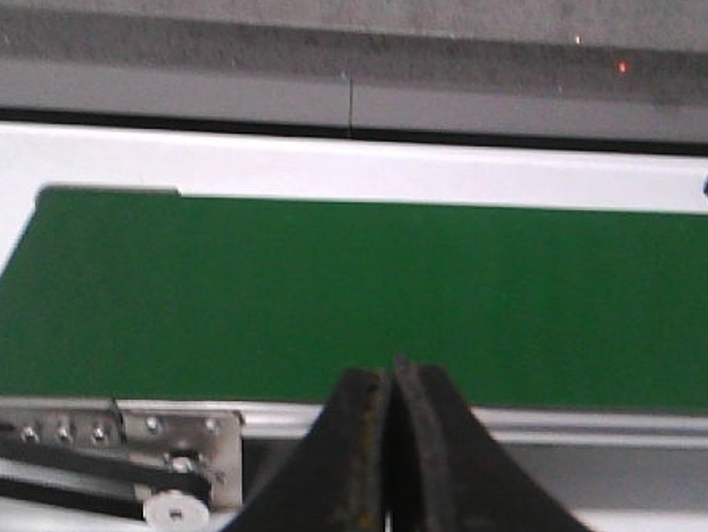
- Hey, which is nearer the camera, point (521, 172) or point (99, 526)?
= point (99, 526)
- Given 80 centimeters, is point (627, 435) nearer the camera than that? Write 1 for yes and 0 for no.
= 1
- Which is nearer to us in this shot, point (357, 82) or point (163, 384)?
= point (163, 384)
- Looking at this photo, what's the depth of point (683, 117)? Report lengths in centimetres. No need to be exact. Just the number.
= 63
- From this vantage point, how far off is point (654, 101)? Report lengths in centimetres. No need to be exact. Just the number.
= 62
